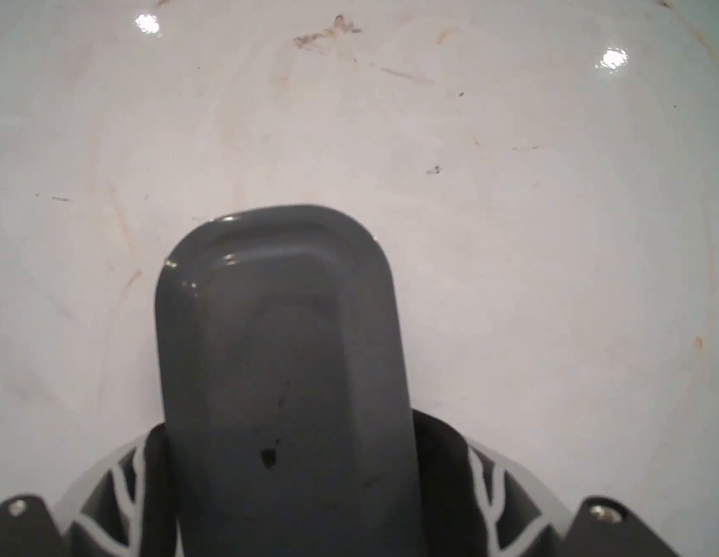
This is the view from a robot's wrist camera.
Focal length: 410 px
The camera depth at point x=52, y=263 is 12 cm.
Point x=245, y=100 is farther from the camera than point x=214, y=236 by 3 cm.
Along the camera's viewing axis, point x=429, y=367 is 11 cm out.
Looking at point x=67, y=116 and point x=105, y=476, the camera sits closer to point x=105, y=476.
The actual distance between point x=429, y=367 and point x=245, y=100 is close to 10 cm.
The distance from point x=105, y=476 to point x=214, y=236 is 6 cm.
A straight line from point x=67, y=116 to point x=52, y=263 would be 5 cm long.
